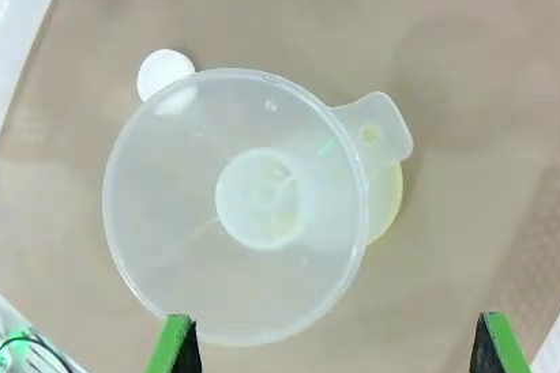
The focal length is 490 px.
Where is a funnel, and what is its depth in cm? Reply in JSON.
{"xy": [250, 193], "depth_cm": 22.2}
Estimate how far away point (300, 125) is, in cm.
18.7
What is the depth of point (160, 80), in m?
0.405
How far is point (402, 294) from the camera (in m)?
0.376
